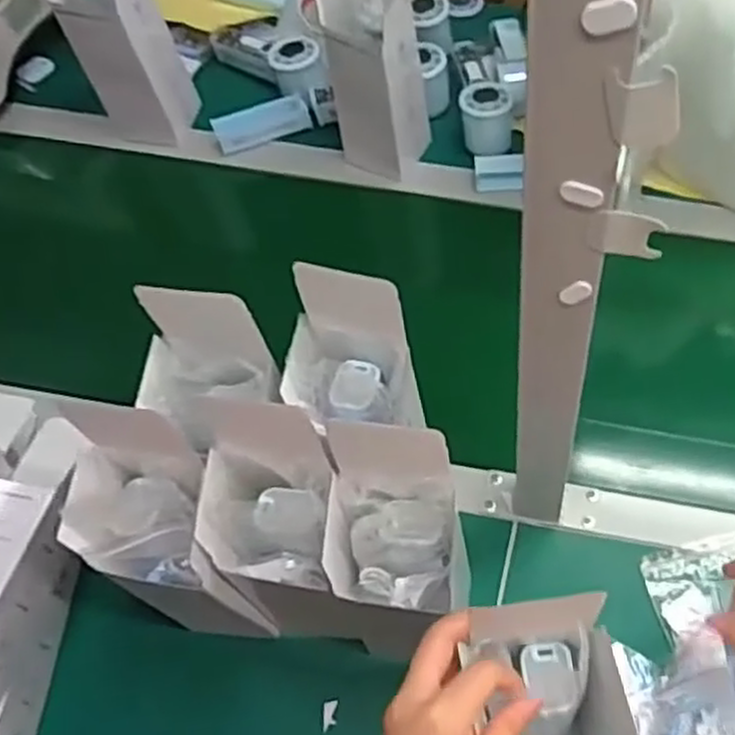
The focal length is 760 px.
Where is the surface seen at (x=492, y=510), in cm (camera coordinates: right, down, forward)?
(11.0, 12.3, 63.6)

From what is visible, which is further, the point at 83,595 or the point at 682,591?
the point at 83,595

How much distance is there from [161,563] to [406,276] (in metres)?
0.575

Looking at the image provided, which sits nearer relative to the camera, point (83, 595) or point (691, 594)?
point (691, 594)

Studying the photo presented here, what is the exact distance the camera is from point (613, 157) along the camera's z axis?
28.9 cm

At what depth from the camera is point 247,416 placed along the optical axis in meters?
0.470

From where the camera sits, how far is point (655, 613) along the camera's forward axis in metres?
0.564

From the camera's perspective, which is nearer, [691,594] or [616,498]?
[691,594]

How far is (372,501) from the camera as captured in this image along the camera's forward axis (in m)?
0.468

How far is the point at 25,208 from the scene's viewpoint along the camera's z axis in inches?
52.82

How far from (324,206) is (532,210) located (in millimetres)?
727

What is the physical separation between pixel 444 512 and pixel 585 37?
281mm

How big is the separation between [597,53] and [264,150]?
68.1 cm

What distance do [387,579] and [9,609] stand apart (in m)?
0.242

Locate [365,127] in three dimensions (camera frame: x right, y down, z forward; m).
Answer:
(0.008, -0.242, 0.815)

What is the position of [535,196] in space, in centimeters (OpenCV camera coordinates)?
(7.3, -7.1, 31.8)

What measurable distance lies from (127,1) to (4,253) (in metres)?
0.658

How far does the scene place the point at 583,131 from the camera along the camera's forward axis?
11.17 inches

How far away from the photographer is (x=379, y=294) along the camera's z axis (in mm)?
485

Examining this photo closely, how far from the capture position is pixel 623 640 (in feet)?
1.839

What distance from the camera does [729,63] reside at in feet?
1.883
